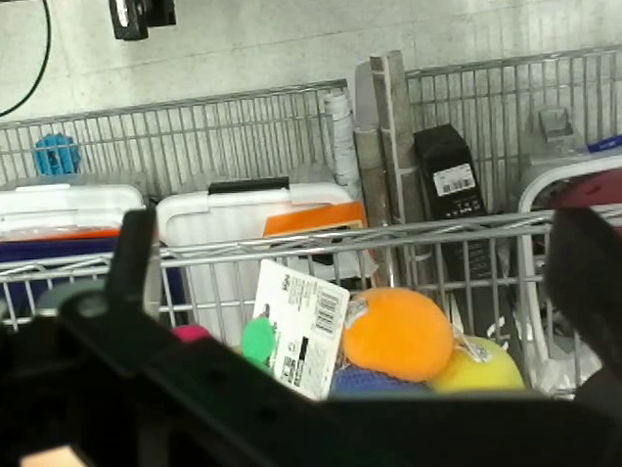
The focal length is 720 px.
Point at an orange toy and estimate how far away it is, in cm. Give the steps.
Position in the image: (397, 334)
Edge pixels: (347, 320), (453, 347)
Apparent span = √((453 - 347)² + (347 - 320)²) = 109 px
Real span ≈ 8.0 cm
Depth = focal length · real span / apparent span = 720 · 8.0 / 109 = 52.8 cm
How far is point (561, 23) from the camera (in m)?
1.215
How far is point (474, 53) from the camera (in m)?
1.238
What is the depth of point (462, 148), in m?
1.046
